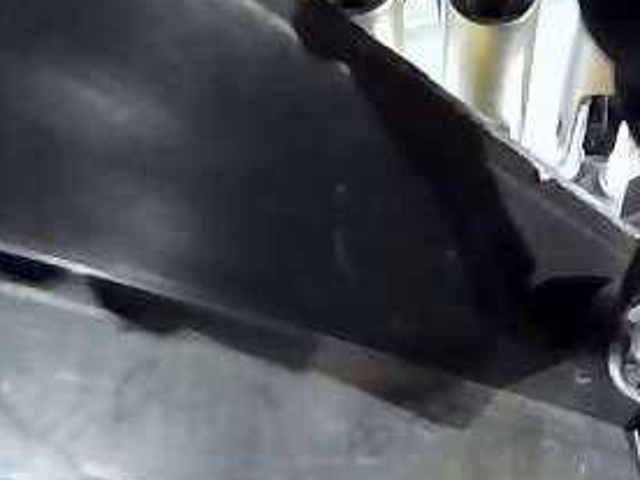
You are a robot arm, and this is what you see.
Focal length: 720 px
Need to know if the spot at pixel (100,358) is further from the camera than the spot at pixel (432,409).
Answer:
no
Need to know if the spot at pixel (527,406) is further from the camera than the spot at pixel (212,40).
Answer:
yes
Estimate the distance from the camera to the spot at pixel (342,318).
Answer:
4.3in
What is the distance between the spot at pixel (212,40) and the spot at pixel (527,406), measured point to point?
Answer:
3.3in
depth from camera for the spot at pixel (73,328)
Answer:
3.6in
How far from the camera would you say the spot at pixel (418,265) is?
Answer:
4.2in
